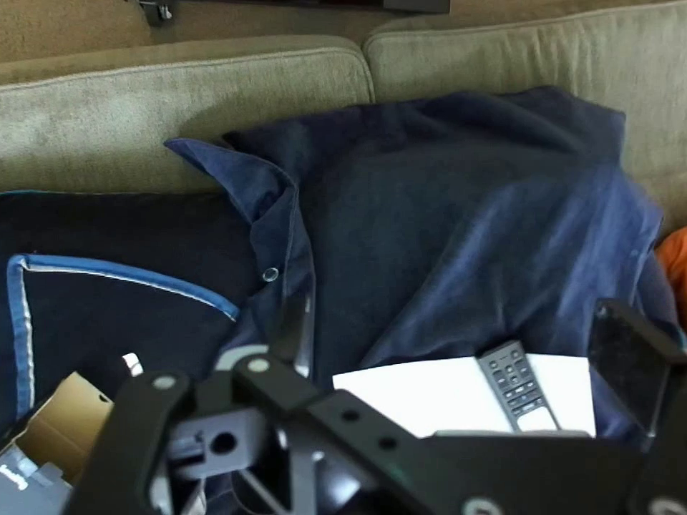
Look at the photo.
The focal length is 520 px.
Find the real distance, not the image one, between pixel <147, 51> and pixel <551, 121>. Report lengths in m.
0.539 meters.
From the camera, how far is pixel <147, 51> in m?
0.712 meters.
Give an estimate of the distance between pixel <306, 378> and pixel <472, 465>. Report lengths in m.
0.039 meters.
